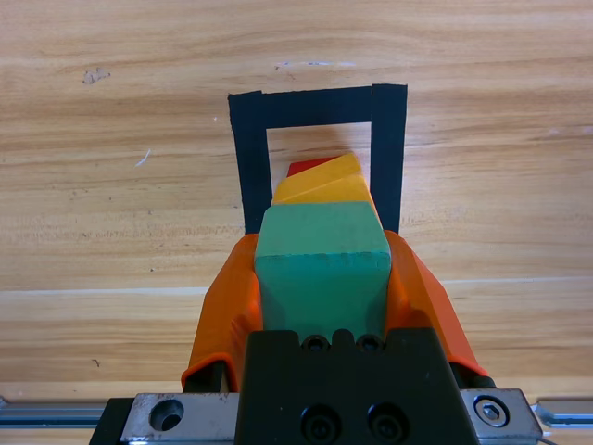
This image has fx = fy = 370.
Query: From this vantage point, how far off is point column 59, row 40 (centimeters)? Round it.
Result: Roughly 20 cm from the viewpoint.
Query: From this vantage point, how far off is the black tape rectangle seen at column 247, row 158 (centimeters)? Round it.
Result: Roughly 23 cm from the viewpoint.
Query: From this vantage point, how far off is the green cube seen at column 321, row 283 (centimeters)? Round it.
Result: Roughly 11 cm from the viewpoint.
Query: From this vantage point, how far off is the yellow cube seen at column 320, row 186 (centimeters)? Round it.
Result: Roughly 15 cm from the viewpoint.
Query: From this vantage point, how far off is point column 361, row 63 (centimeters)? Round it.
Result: Roughly 20 cm from the viewpoint.
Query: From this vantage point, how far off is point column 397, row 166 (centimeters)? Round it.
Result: Roughly 22 cm from the viewpoint.
